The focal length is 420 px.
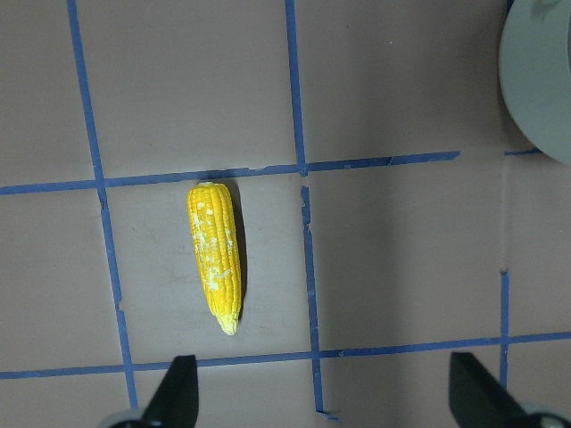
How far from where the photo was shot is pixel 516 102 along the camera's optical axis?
0.444 m

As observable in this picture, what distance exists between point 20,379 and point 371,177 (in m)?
0.506

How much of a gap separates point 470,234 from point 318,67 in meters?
0.262

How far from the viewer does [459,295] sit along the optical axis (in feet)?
1.668

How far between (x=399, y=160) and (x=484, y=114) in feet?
0.346

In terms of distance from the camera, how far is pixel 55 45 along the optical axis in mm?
447

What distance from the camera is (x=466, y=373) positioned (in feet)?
0.407

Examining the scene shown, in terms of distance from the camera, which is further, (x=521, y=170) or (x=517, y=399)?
(x=517, y=399)

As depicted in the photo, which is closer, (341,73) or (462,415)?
(462,415)

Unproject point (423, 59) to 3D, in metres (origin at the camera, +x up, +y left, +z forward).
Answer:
(0.167, -0.142, 0.454)

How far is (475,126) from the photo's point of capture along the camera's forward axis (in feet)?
1.537

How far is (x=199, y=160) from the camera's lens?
475 mm

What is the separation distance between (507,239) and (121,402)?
0.521 metres

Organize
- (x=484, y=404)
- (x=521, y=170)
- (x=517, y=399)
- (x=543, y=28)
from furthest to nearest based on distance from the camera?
(x=517, y=399) → (x=521, y=170) → (x=543, y=28) → (x=484, y=404)

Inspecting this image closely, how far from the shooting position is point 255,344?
519 mm

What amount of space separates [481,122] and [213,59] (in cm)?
30.5

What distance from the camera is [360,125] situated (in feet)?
1.534

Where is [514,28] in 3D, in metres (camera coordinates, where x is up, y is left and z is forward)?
(0.188, -0.226, 0.425)

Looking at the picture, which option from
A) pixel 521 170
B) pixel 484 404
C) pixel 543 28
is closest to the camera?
pixel 484 404

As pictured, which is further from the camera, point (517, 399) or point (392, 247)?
point (517, 399)

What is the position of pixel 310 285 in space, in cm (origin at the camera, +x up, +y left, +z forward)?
(-8.8, -2.1, 50.5)

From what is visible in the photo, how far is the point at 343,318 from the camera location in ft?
1.683

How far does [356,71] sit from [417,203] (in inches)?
6.49
